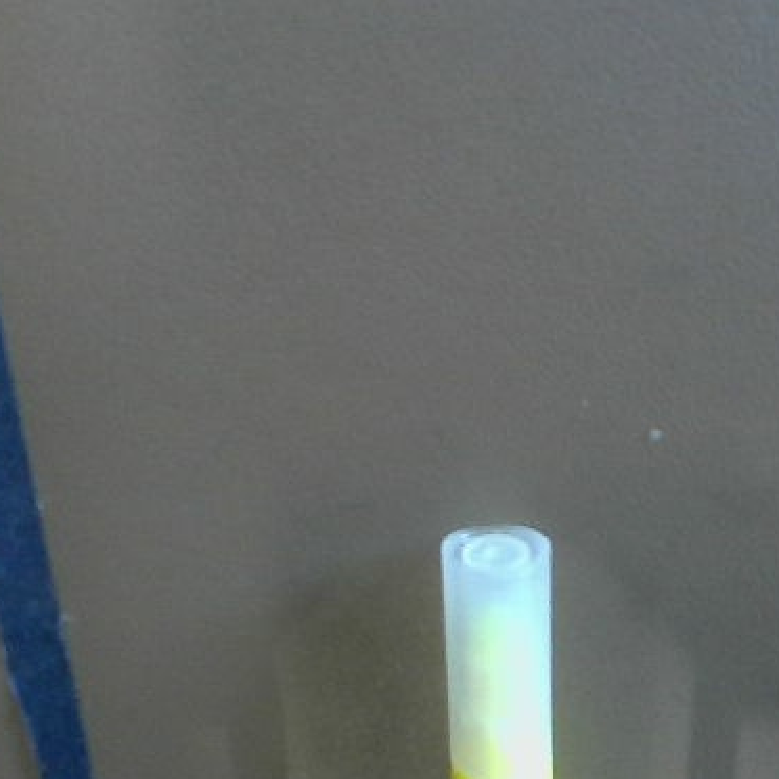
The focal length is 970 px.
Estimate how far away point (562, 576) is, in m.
0.15
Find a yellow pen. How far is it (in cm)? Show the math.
Position in the image: (495, 687)
Opposite edges: (446, 689), (550, 688)
Span in the image = sqrt((550 - 446)^2 + (689 - 688)^2) = 104 px
Physical span ≈ 1.6 cm
Depth = focal length * physical span / span in the image = 970 * 1.6 / 104 = 14.9 cm
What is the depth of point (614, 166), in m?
0.13
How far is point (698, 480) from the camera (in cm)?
14.4
